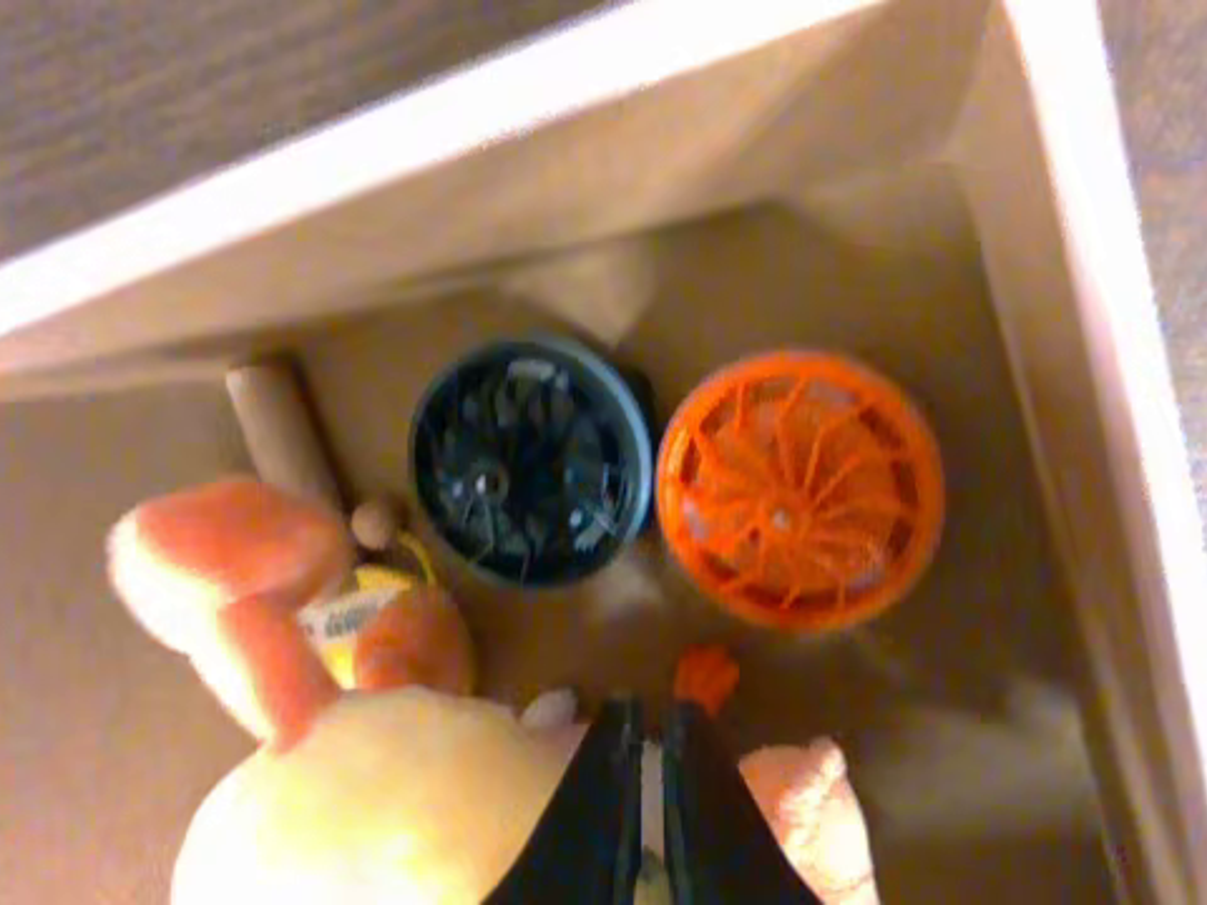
narrower than 2 centimeters, the orange toy at x=800, y=468?
[A] Yes [B] No
B
Distance of the orange toy at x=800, y=468 from the lens?
[A] 6.6 centimeters [B] 30.4 centimeters [C] 14.2 centimeters
C
